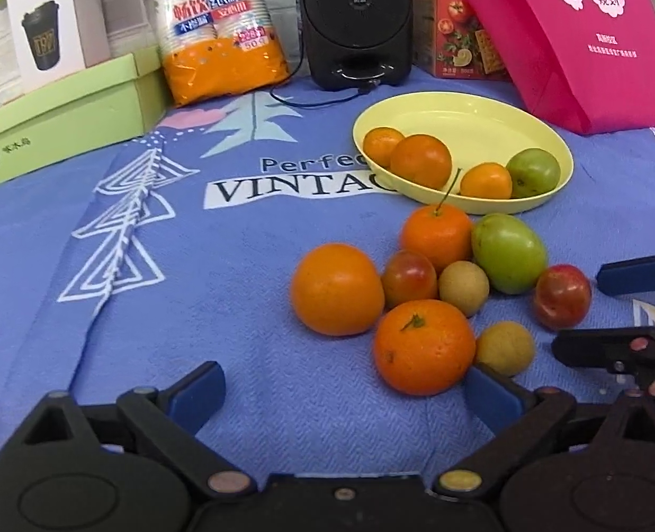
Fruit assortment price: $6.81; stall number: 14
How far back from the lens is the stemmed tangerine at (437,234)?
19.4 cm
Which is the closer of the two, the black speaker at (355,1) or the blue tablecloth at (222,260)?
the blue tablecloth
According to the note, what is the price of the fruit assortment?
The fruit assortment costs $6.81.
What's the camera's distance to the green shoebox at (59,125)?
34.5 cm
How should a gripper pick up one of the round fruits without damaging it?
Grip gently, without squeezing
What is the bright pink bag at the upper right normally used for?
Carrying items
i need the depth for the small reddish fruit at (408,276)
18.0 cm
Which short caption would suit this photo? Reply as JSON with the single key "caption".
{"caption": "Assorted fruit on a blue cloth in front of a robot gripper"}
